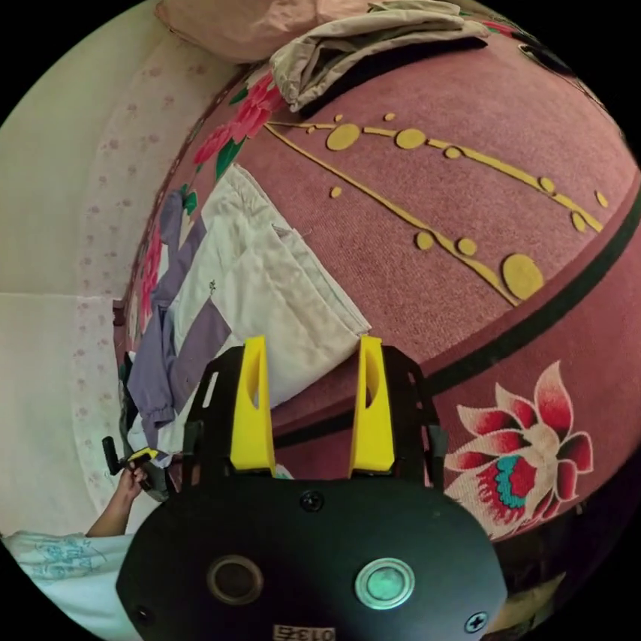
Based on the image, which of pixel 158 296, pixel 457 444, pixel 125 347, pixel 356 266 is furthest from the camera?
pixel 125 347

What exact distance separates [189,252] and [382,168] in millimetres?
509

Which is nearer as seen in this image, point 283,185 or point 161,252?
point 283,185

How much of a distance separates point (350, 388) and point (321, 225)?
0.672ft

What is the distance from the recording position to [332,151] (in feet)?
0.862

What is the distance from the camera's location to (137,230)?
1.466m

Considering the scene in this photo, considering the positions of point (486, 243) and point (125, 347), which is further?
point (125, 347)

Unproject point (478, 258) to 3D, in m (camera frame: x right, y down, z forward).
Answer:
(0.144, -0.059, 0.157)

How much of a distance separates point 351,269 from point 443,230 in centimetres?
10.7

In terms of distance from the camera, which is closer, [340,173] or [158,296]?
[340,173]

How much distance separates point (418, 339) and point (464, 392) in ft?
0.216

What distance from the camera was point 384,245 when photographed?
0.211 m

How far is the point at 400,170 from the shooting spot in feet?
0.667

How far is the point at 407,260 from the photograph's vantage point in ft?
0.645

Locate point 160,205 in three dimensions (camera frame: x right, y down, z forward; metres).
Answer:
(-1.147, -0.875, 1.136)

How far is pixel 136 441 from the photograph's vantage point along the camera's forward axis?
580mm

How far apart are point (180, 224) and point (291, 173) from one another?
24.04 inches

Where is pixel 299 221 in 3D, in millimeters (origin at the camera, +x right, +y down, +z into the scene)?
(-28, -142, 284)

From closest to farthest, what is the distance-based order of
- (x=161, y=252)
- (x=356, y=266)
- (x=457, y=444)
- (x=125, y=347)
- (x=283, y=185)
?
(x=457, y=444) < (x=356, y=266) < (x=283, y=185) < (x=161, y=252) < (x=125, y=347)

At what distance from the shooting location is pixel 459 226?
0.168m

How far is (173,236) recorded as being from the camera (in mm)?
649

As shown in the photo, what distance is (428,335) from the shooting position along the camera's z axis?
180mm

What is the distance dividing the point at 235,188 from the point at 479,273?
0.443 metres
